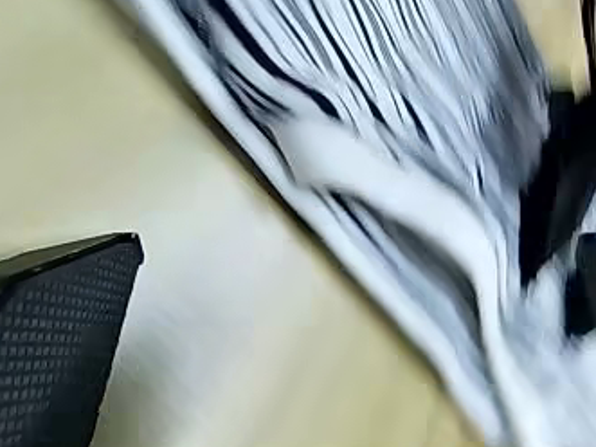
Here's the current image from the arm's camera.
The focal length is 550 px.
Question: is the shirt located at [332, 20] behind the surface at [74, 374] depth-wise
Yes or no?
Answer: Yes.

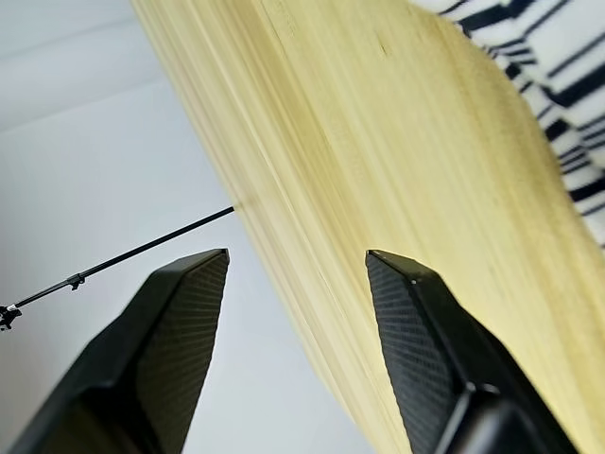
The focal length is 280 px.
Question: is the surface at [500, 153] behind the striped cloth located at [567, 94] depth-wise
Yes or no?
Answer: Yes.

